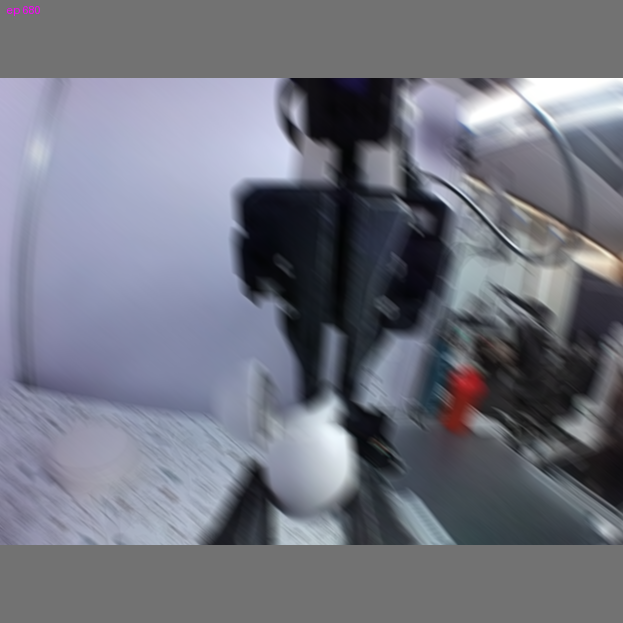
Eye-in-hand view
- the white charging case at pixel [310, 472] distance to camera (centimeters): 7
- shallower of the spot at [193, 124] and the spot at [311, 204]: spot at [311, 204]
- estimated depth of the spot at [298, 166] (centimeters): 15
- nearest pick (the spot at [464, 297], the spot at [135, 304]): spot at [135, 304]
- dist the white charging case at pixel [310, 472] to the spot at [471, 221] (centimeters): 87
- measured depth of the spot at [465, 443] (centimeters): 73
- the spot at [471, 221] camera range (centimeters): 78
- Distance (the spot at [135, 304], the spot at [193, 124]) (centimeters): 41
